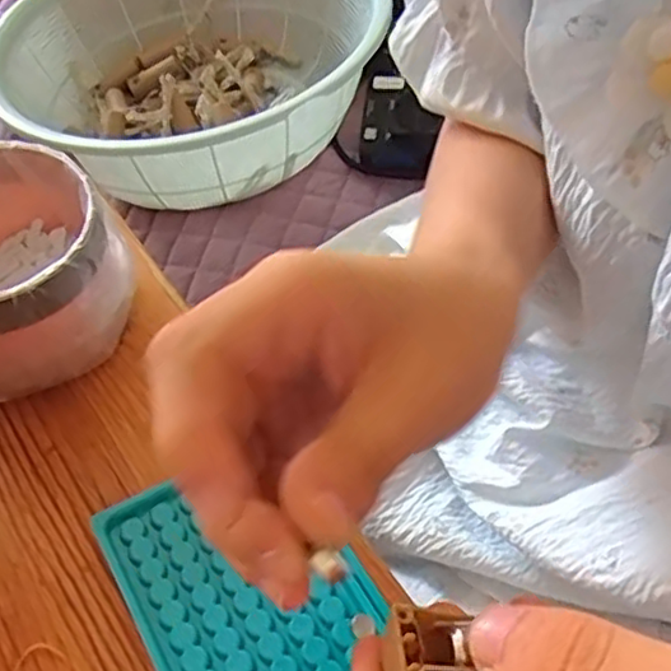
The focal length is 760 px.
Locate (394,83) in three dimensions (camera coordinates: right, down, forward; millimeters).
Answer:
(47, -207, 635)

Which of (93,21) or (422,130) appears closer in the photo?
(422,130)

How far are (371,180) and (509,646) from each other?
52.6 centimetres

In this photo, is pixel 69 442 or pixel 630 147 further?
pixel 69 442

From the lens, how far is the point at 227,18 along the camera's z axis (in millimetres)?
740

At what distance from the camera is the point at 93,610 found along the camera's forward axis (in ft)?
1.14

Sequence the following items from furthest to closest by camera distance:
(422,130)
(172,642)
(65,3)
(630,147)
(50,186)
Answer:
(65,3), (422,130), (50,186), (172,642), (630,147)

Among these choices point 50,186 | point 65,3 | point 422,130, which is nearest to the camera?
point 50,186

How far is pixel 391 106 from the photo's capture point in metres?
0.63

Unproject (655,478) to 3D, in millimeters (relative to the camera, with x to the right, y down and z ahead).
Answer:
(128, 57, 311)

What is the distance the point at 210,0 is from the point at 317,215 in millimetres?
266

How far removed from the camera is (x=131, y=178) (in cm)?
56.6

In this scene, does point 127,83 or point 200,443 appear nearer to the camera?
point 200,443

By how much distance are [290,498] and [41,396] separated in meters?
0.29

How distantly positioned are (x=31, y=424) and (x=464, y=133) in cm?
26.9

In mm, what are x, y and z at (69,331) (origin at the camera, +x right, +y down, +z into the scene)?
(-138, -2, 390)

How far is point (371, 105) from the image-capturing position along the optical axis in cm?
63.6

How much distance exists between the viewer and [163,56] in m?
0.70

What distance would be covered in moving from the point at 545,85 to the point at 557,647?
194mm

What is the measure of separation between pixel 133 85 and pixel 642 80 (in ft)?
1.83

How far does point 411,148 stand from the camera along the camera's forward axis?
2.003ft

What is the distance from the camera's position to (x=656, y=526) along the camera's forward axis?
0.29 m

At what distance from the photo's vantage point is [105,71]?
28.11 inches
